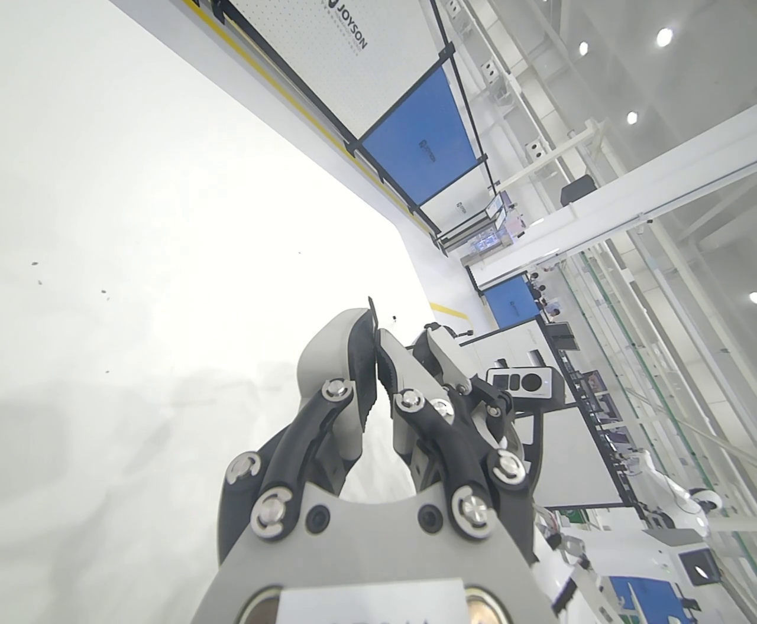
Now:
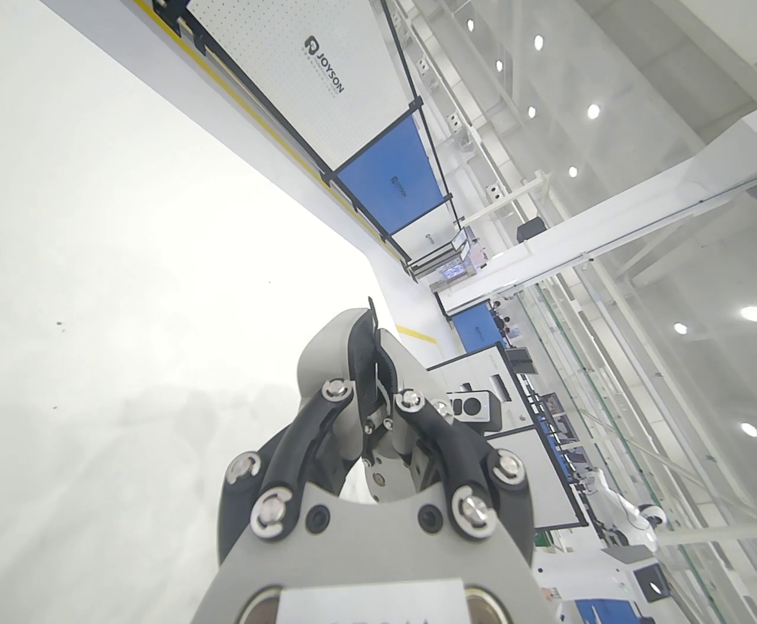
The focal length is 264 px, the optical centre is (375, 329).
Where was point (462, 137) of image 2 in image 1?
[499, 89]
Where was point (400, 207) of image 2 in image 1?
[428, 175]
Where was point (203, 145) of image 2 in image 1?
[227, 110]
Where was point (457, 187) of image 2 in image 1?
[492, 147]
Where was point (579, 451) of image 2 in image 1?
[622, 431]
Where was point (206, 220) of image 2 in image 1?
[234, 188]
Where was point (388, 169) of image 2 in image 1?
[416, 132]
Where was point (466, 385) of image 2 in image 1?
[501, 361]
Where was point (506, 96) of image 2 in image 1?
[552, 32]
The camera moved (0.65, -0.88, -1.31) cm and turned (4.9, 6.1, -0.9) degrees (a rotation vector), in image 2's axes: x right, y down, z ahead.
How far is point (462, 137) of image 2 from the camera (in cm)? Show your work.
In image 1: (499, 89)
Lens distortion: small
Corrected for the turn = (499, 89) rotated by (-4.9, -6.1, 0.9) degrees = (462, 137)
Shift in x = 462 - 462 = 0 px, too small to triangulate
Depth by eye ≈ 520.8 cm
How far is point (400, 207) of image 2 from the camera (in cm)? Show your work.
In image 1: (428, 175)
Lens distortion: small
Corrected for the turn = (428, 175) rotated by (-4.9, -6.1, 0.9) degrees = (400, 207)
Shift in x = 400 - 400 = 0 px, too small to triangulate
Depth by eye ≈ 297.9 cm
